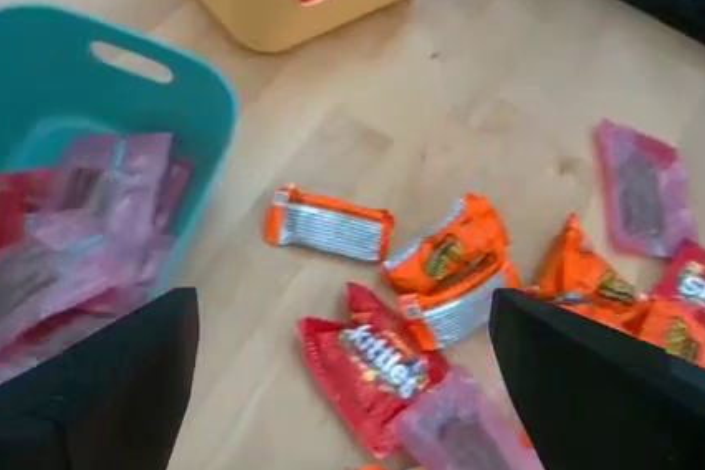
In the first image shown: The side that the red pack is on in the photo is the right.
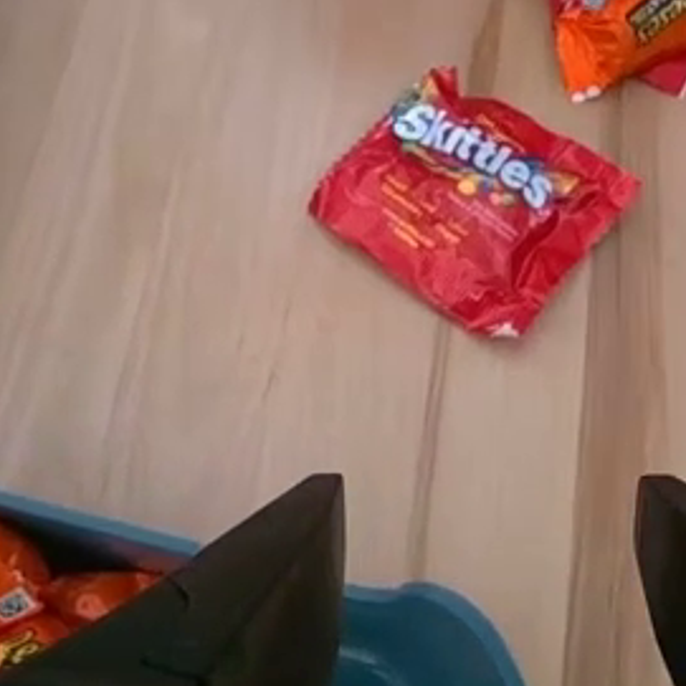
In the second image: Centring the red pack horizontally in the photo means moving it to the left.
